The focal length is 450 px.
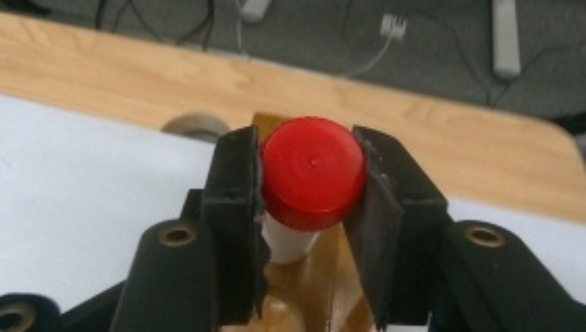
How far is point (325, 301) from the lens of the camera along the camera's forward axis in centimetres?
11.4

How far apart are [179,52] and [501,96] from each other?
1.159m

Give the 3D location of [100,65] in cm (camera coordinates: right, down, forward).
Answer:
(-14.2, -7.4, 31.8)

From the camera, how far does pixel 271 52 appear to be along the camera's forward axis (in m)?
1.282

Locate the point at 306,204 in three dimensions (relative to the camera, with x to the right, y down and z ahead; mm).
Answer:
(2, 6, 77)

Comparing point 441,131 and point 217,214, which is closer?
point 217,214

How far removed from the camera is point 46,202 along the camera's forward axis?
22.7cm

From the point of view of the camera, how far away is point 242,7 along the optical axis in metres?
1.396

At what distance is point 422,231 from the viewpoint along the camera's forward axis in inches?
2.83

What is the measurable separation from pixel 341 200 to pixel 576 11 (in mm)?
1827

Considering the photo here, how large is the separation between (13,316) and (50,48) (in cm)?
32.9

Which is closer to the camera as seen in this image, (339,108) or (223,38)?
(339,108)

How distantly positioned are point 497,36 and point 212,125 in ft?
4.266

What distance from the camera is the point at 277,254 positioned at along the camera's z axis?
0.371 feet

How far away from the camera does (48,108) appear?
26.3 centimetres

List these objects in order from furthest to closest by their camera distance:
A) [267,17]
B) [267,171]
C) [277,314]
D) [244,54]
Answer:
[267,17] > [244,54] > [277,314] > [267,171]

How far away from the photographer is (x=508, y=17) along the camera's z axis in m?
1.419

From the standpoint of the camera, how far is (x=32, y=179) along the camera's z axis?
234 mm

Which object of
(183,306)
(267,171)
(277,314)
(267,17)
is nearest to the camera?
(183,306)

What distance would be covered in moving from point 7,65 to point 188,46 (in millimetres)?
998

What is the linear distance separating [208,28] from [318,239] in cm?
130.0

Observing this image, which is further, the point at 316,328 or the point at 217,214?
the point at 316,328

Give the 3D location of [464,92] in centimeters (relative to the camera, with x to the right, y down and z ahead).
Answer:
(47.0, -20.5, 127.3)
